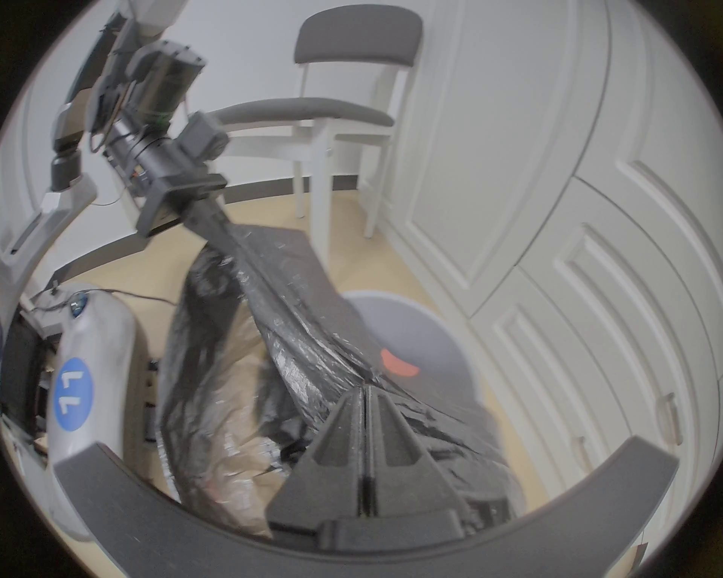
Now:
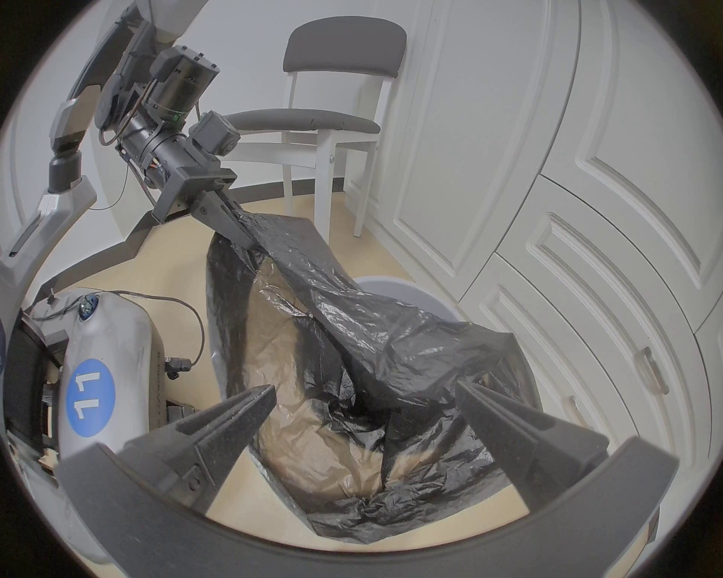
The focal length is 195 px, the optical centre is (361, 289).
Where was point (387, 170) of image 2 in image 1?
[401, 168]
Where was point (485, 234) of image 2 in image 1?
[506, 244]
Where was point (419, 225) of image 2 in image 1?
[433, 228]
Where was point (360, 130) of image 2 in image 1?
[365, 120]
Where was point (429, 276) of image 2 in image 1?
[440, 285]
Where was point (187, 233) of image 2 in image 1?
hidden
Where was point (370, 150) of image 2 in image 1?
[383, 145]
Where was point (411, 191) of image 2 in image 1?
[425, 191]
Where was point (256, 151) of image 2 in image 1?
[251, 145]
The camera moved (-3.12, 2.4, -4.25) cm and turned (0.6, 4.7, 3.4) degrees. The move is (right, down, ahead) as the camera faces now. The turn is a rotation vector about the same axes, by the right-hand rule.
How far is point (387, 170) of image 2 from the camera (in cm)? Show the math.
Same point in image 1: (401, 168)
Lens distortion: too large to triangulate
Estimated depth ≈ 61.0 cm
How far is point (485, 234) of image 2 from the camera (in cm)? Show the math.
Same point in image 1: (506, 244)
Lens distortion: too large to triangulate
Estimated depth ≈ 37.7 cm
